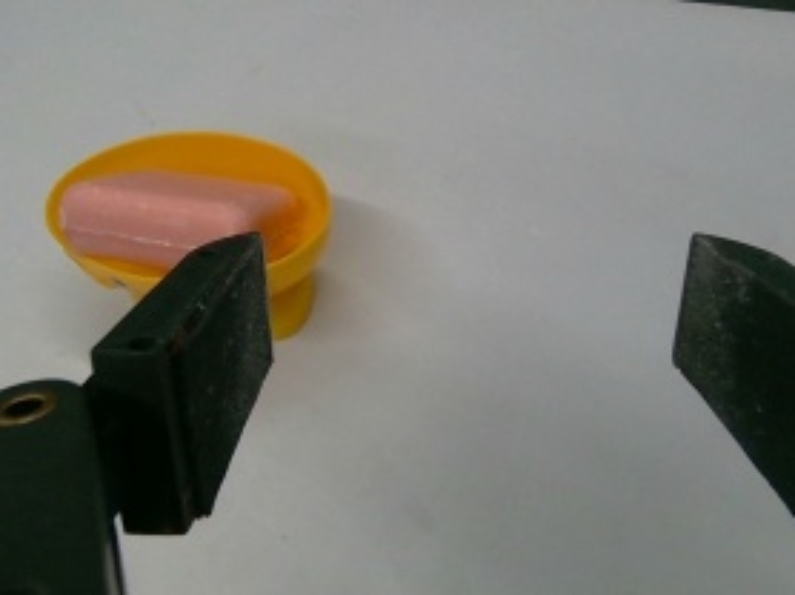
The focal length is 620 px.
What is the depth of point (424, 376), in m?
0.248
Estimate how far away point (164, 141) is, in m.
0.273
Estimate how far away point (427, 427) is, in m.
0.235
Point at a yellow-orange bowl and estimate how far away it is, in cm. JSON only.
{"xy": [224, 155], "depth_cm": 26.9}
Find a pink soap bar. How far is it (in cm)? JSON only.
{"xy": [144, 215], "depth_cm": 22.2}
